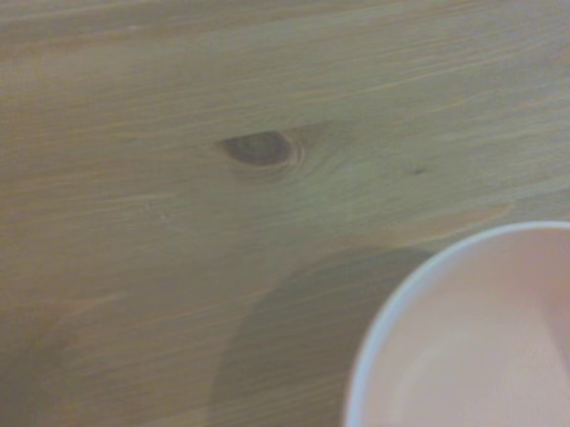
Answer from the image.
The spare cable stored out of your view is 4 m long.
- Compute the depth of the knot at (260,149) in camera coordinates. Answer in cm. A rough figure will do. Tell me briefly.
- The knot at (260,149) sits about 21 centimeters away.
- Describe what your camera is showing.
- A pale pinkish bowl-like container with a white rim sits at the lower right on a wooden surface, casting a shadow to its left.
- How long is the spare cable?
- 4 m
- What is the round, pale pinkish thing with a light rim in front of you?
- A bowl or similar container
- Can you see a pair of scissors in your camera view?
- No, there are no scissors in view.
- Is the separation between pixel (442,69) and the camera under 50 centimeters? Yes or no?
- yes
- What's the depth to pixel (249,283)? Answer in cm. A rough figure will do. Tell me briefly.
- Pixel (249,283) sits about 20 centimeters away.
